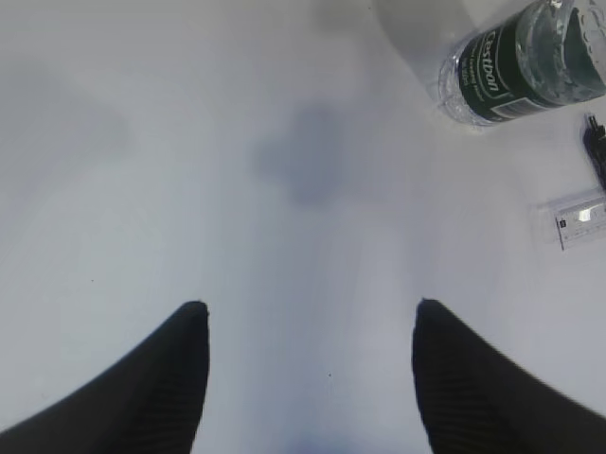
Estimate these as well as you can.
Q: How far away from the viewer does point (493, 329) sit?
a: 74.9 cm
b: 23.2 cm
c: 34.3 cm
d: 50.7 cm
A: c
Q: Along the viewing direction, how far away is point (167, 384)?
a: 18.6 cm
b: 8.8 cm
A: b
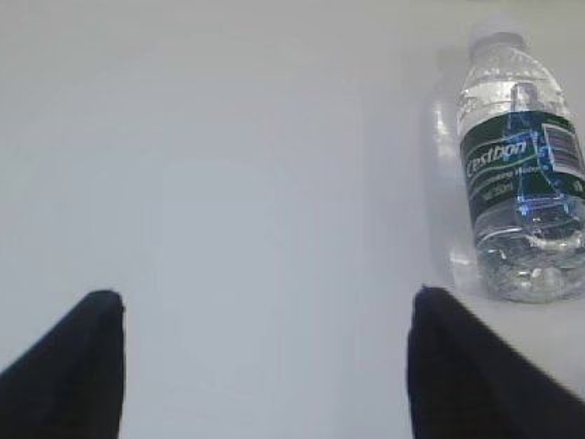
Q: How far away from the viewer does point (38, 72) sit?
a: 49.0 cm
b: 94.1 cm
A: a
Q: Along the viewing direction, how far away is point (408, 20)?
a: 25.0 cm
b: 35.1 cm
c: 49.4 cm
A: c
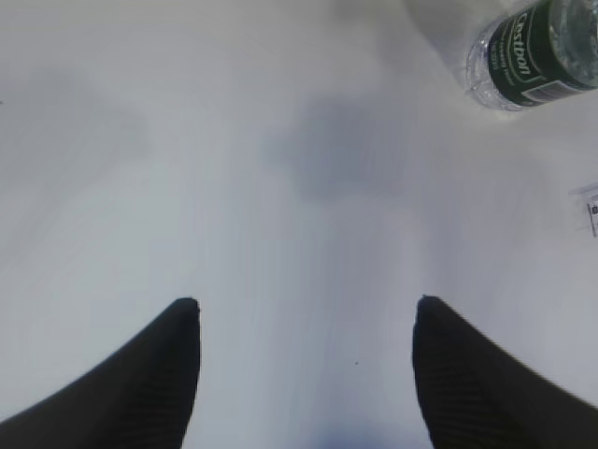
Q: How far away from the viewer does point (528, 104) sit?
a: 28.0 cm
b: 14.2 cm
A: a
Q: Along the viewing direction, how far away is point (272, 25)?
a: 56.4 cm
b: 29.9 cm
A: b
